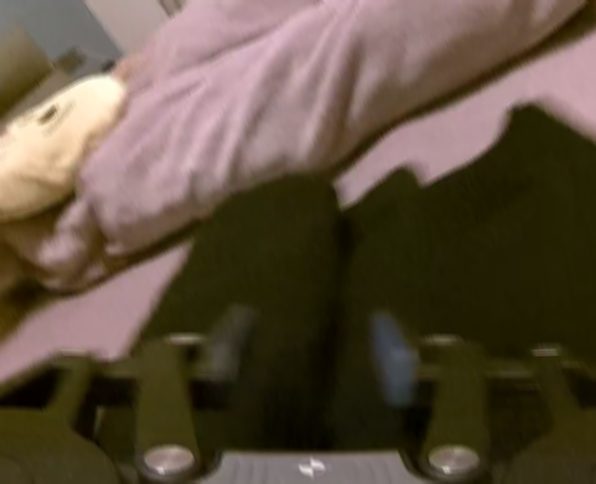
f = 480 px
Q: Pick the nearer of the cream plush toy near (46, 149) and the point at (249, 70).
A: point at (249, 70)
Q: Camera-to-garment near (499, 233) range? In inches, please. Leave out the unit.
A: 9.1
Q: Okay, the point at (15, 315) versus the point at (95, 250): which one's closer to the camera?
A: point at (95, 250)
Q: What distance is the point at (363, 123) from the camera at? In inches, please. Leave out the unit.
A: 18.6
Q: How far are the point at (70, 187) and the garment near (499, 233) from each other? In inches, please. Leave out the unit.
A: 22.0
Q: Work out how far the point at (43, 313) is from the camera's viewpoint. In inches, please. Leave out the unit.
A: 27.5
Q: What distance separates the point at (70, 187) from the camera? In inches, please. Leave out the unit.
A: 23.9
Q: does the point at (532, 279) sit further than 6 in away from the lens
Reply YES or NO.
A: YES
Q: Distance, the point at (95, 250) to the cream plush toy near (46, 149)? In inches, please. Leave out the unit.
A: 6.1
